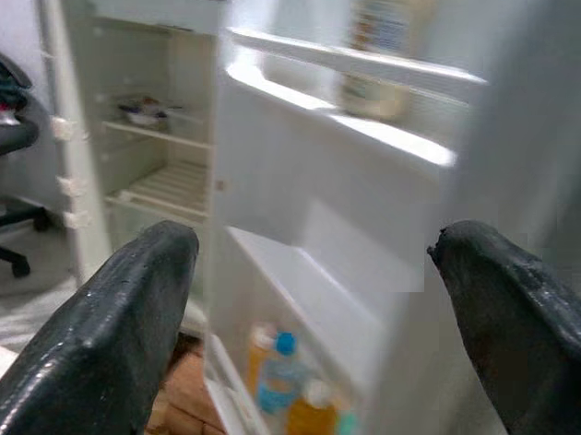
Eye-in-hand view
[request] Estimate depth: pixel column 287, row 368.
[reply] 47.1 centimeters
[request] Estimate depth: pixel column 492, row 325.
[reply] 7.8 centimeters
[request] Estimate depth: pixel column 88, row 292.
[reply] 6.5 centimeters
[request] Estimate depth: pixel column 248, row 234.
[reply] 49.7 centimeters
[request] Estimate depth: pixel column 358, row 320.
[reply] 37.2 centimeters
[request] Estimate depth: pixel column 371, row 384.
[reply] 29.1 centimeters
